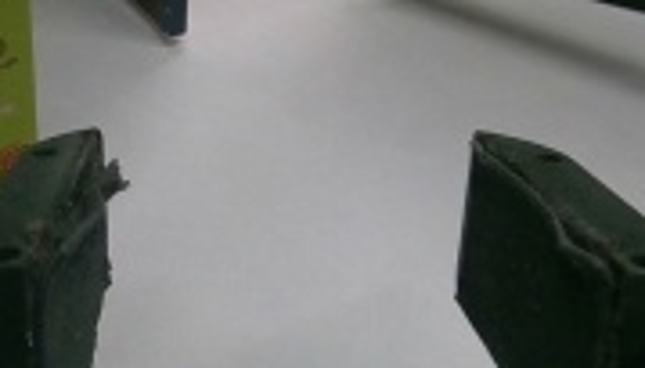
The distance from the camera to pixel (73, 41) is 232 mm.
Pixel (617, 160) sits 252 mm from the camera.
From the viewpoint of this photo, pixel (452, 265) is 200 mm away.
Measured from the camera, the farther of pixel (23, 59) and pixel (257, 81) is pixel (257, 81).
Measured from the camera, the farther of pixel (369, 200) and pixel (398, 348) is pixel (369, 200).
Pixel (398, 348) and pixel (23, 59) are 102 mm apart.
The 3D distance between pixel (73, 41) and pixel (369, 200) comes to 103 mm.
